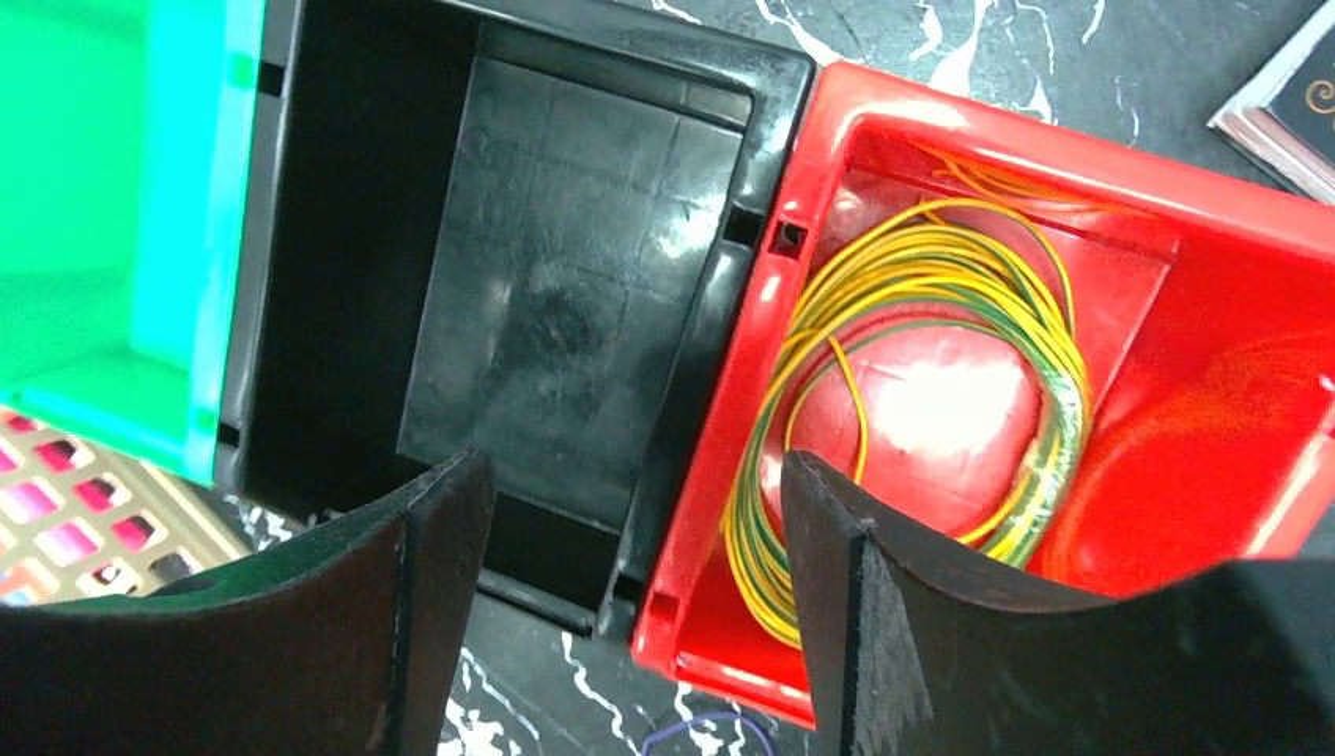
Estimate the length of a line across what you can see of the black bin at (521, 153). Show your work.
True size ≈ 11.8 cm
Opposite edges: (248, 204), (721, 353)
Apparent size = √((721 − 248)² + (353 − 204)²) = 496 px
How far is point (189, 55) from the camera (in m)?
0.236
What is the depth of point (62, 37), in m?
0.216
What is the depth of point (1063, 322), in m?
0.196
